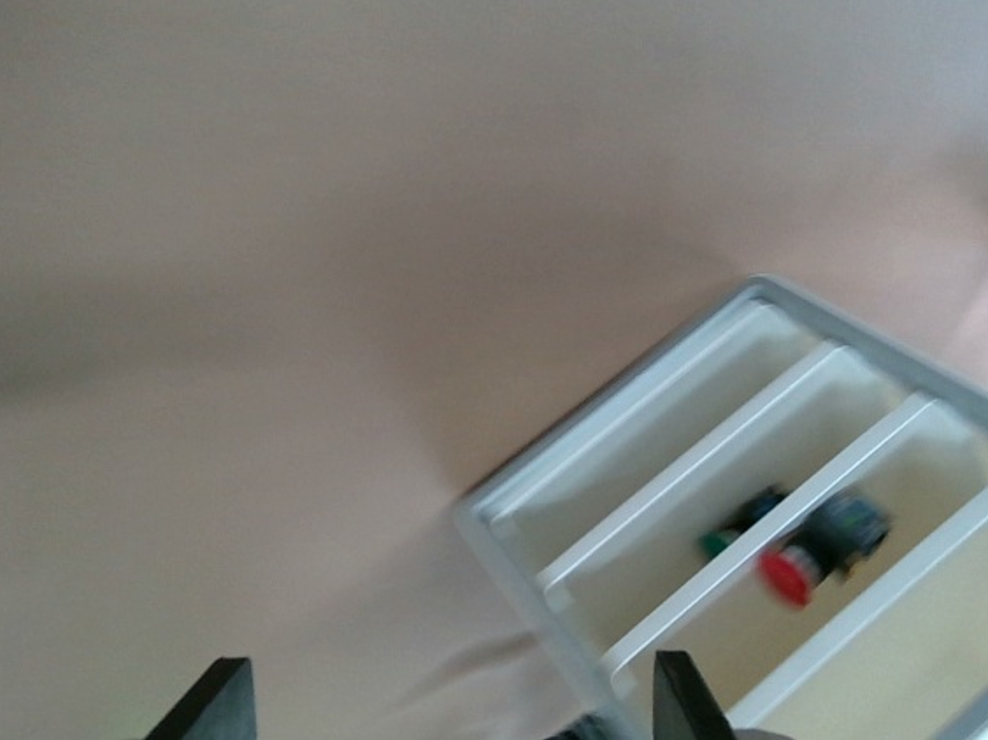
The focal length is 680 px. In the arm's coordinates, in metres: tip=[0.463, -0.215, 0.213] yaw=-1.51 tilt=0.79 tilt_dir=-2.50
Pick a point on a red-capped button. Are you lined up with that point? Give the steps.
Red-capped button: at (794, 576)
Where the gripper would land if lowered vertically: (238, 268)
Offset right in the image ≈ 0.234 m
Offset up in the image ≈ -0.187 m
Image right, in the arm's axes = (cos(yaw), sin(yaw)) = (cos(-1.51), sin(-1.51)) = (0.061, -0.998)
Image up, in the arm's axes = (-sin(yaw), cos(yaw)) = (0.998, 0.061)
Move = offset right × image right + offset up × image up = 0.234 × (0.061, -0.998) + (-0.187) × (0.998, 0.061) = (-0.172, -0.245) m
New position = tip + move = (0.463, -0.215) + (-0.172, -0.245) = (0.291, -0.460) m
Length of the move = √((-0.172)² + (-0.245)²) = 0.299 m
Lined up (within 0.02 m)? 0.299 ≥ 0.02, so no
